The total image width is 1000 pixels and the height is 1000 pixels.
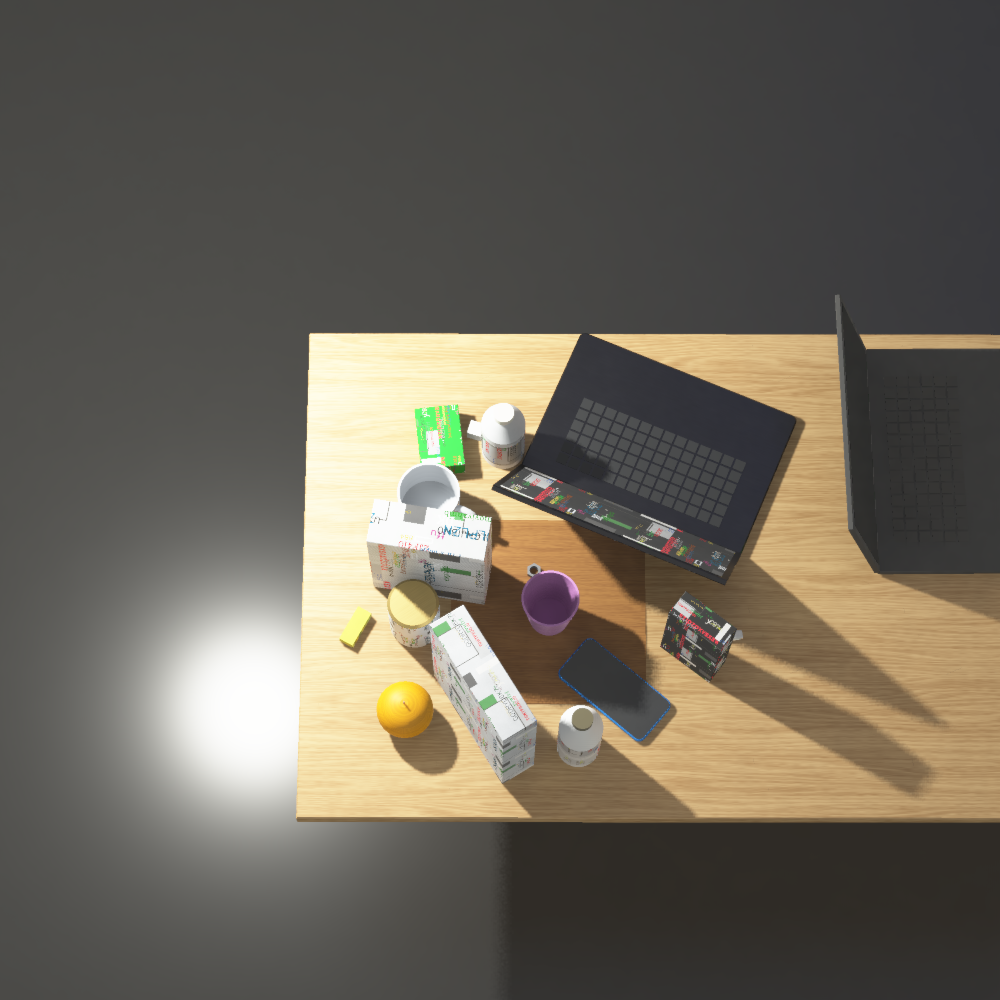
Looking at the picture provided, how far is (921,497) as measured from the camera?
353.8 cm

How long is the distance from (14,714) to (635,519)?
1.367m

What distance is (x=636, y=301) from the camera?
14.790 feet

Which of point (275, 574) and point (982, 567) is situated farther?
point (275, 574)

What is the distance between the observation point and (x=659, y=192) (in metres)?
4.581

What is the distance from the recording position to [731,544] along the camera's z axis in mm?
3515

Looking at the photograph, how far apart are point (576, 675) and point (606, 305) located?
1227mm

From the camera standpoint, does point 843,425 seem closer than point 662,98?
Yes

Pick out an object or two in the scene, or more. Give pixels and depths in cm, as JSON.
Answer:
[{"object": "laptop", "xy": [652, 458], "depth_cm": 355.8}, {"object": "box", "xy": [483, 694], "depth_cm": 316.8}]

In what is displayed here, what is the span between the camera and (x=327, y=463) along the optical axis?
140.39 inches

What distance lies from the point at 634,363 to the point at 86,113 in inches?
60.60

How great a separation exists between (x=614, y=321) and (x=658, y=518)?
1.034 m

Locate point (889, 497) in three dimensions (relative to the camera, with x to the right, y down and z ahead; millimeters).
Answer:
(580, -4, 3539)

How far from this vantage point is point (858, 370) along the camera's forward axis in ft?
11.518

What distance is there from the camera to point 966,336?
11.929 feet

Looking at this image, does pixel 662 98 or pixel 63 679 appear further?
pixel 662 98

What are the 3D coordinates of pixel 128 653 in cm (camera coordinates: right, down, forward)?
(-67.0, 27.7, 428.3)

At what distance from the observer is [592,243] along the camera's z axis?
4546mm
